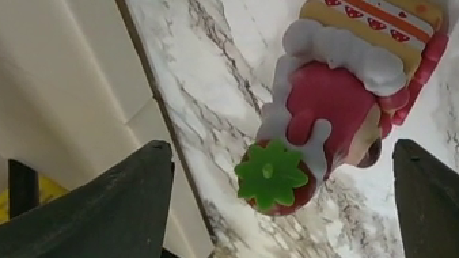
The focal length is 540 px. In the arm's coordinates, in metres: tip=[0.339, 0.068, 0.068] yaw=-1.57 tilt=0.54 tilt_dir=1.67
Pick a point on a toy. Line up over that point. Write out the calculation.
Toy: at (364, 45)
Where the gripper would land: (282, 152)
Gap right in the picture ≈ 0.009 m
Gap up in the picture ≈ 0.022 m
Picture right, in the arm's axes = (cos(yaw), sin(yaw)) = (cos(-1.57), sin(-1.57)) = (0.001, -1.000)
Picture up, in the arm's axes = (-sin(yaw), cos(yaw)) = (1.000, 0.001)
Move = gap right × picture right + gap up × picture up = 0.009 × (0.001, -1.000) + 0.022 × (1.000, 0.001) = (0.022, -0.009) m
Target = tip + move = (0.339, 0.068) + (0.022, -0.009) = (0.361, 0.059) m
Distance to move = √(0.022² + (-0.009)²) = 0.024 m
Lined up to begin with (within 0.02 m)? 0.024 ≥ 0.02, so no
